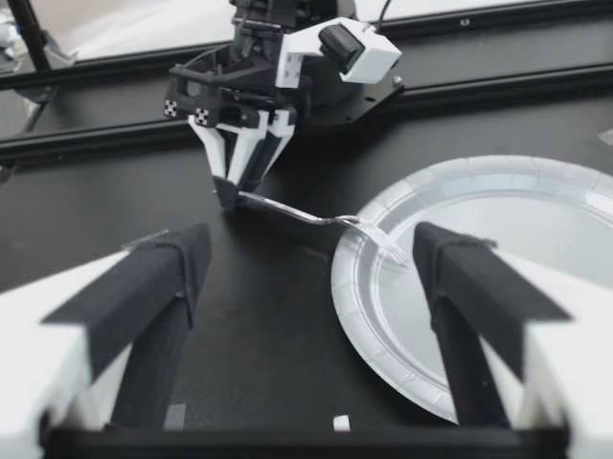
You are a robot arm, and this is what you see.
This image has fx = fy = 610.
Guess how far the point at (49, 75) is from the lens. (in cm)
74.5 cm
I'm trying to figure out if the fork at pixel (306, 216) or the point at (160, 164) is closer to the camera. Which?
the fork at pixel (306, 216)
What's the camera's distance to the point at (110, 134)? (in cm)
61.6 cm
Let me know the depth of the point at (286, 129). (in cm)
47.8 cm
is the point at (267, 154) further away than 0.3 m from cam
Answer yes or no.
yes
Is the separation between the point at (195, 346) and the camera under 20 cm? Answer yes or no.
no
